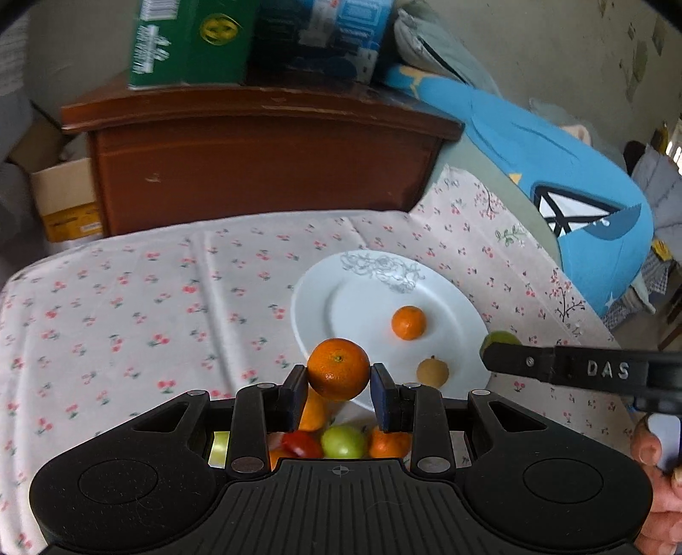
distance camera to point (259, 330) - 271 mm
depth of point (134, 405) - 191 mm
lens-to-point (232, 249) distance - 333 mm
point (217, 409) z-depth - 90 mm
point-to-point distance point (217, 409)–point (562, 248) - 363 mm
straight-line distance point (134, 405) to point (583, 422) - 440 mm
